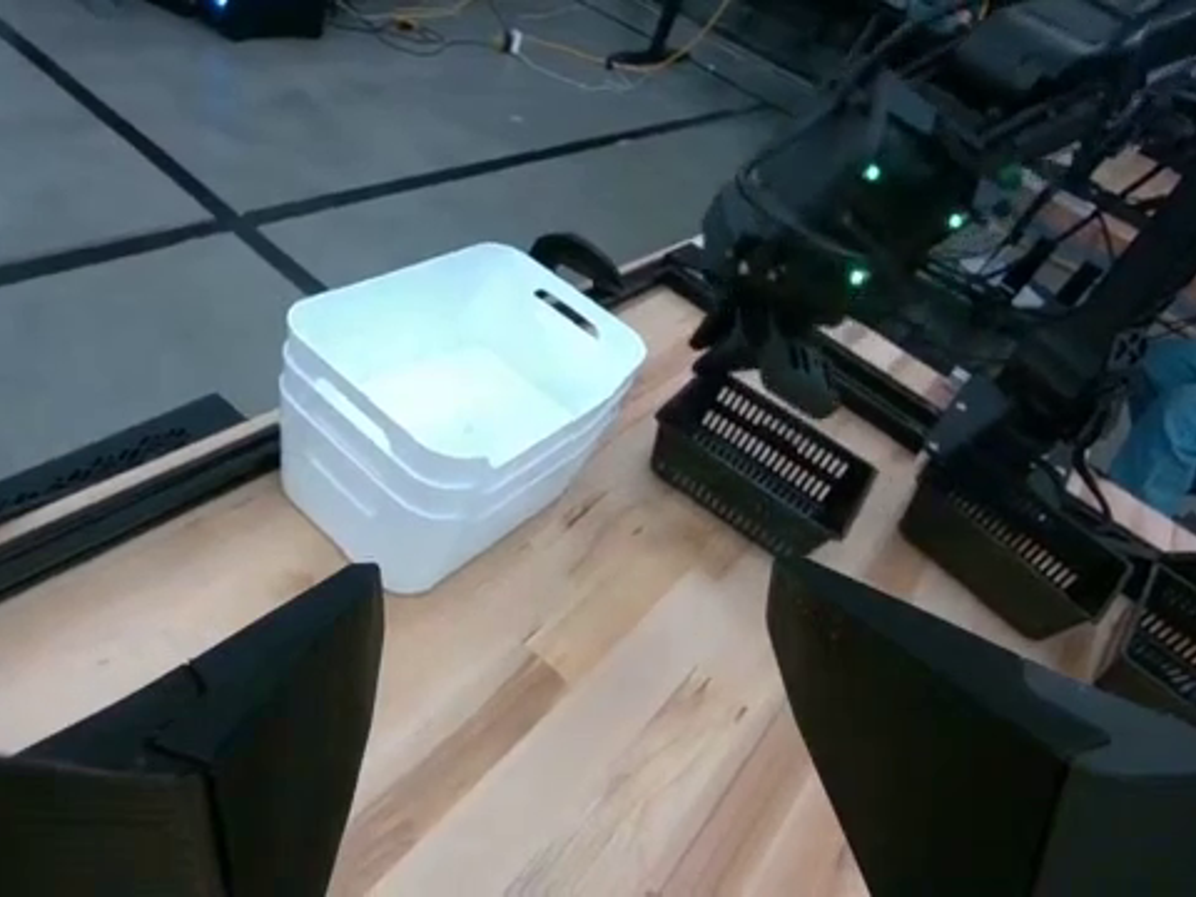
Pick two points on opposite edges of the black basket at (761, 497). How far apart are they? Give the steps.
Real size ≈ 16.0 cm
Edges: (666, 405), (848, 527)
Size in the image = √((848 − 666)² + (527 − 405)²) = 219 px
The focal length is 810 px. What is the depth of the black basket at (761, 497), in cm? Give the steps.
Depth = focal length × real size / size in the image = 810 × 16.0 / 219 = 59.2 cm
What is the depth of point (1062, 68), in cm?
38.3
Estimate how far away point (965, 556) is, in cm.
62.3
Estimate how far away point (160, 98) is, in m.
2.682
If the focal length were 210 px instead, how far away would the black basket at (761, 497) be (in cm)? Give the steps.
Depth = focal length × real size / size in the image = 210 × 16.0 / 219 = 15.3 cm
